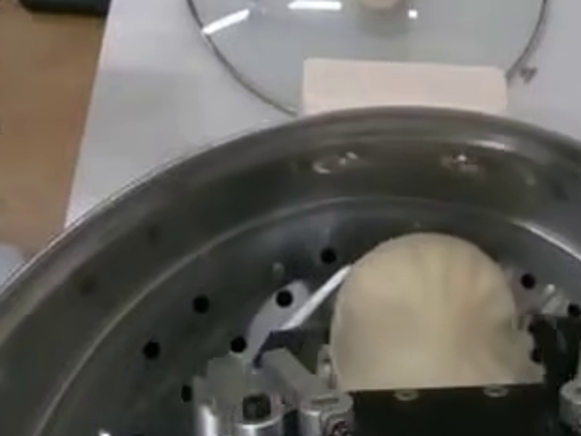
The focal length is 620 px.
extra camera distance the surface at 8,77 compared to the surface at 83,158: 90.7 cm
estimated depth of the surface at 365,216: 24.5 cm
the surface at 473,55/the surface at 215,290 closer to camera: The surface at 215,290
